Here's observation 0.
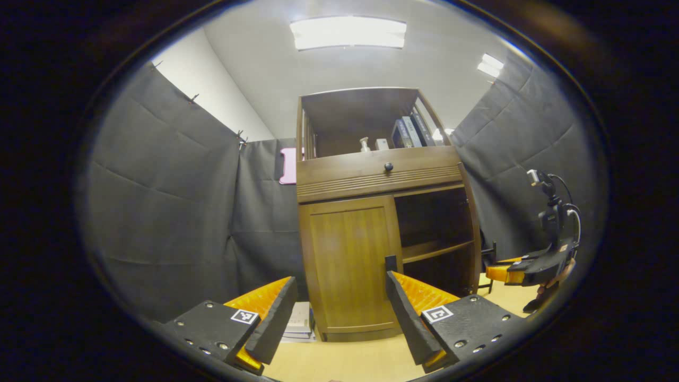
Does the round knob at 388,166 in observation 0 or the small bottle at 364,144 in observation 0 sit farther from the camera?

The small bottle, it's more distant.

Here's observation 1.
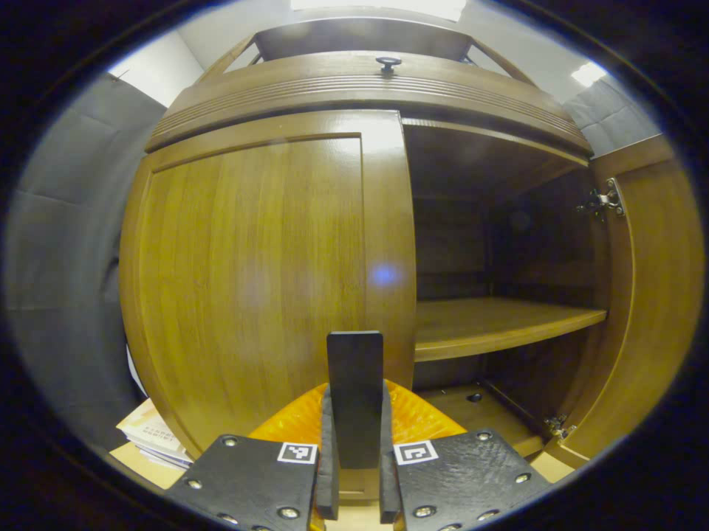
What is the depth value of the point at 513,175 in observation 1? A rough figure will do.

Somewhere near 11 inches.

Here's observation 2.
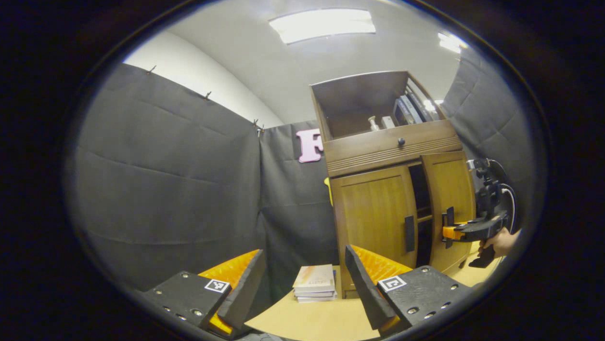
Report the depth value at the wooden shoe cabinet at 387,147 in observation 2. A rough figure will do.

The depth is 20 inches.

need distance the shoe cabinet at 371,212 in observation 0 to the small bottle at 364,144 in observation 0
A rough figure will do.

I'd say 20 inches.

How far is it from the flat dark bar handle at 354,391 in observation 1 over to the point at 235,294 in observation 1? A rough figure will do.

approx 5 inches

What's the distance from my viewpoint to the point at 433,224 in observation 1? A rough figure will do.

19 inches, roughly.

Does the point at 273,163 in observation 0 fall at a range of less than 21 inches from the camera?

No.

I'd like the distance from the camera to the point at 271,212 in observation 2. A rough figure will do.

Roughly 46 inches from the viewpoint.

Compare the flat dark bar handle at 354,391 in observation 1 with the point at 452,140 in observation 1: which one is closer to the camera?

The flat dark bar handle at 354,391 in observation 1 sits closer.

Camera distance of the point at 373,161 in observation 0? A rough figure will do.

The depth is 21 inches.

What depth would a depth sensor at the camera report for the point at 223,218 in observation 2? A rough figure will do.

31 inches.

